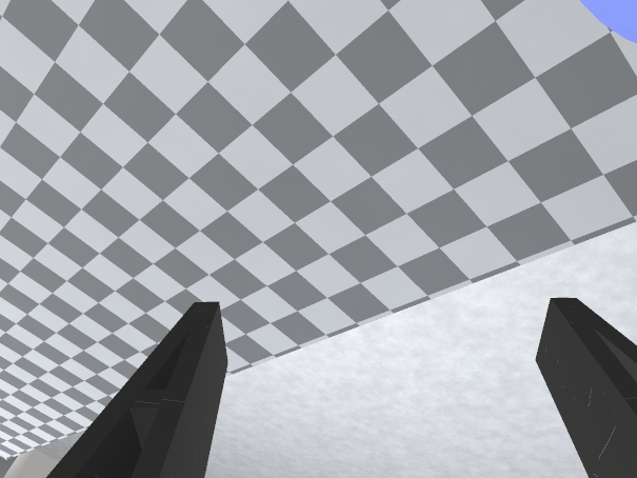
So how far away from us is the spot at <252, 261> in this picture?
A: 18.8 cm
B: 10.6 cm
C: 33.4 cm
C: 33.4 cm
What depth does the camera see the spot at <479, 311> at?
A: 87.6 cm
B: 320.6 cm
C: 167.5 cm
C: 167.5 cm
How far does the spot at <203, 177> sit from the spot at <533, 325>?
A: 290.7 cm
B: 159.7 cm
C: 87.8 cm
D: 528.8 cm
B: 159.7 cm
The spot at <119, 120> and the spot at <347, 12>: distance?
A: 14.2 cm
B: 6.5 cm
C: 9.6 cm
D: 4.4 cm
A: 14.2 cm
